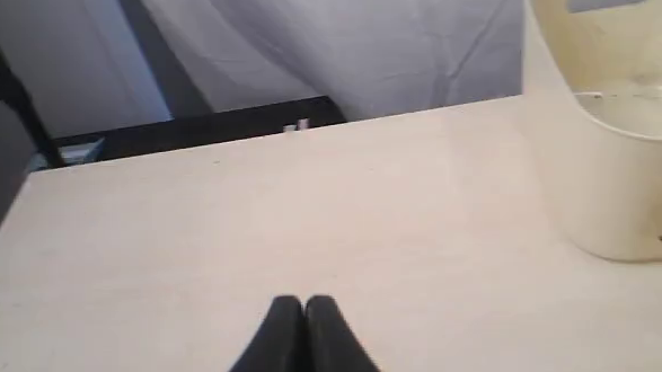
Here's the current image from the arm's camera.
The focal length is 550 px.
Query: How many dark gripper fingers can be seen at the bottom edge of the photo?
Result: There are two dark gripper fingers at the bottom edge.
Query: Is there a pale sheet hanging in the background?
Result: Yes, a pale grey sheet hangs in the background.
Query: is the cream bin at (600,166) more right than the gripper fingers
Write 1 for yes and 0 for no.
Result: 1
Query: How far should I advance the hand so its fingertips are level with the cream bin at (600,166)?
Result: 26.0 cm or so.
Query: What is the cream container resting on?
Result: The light-coloured table.
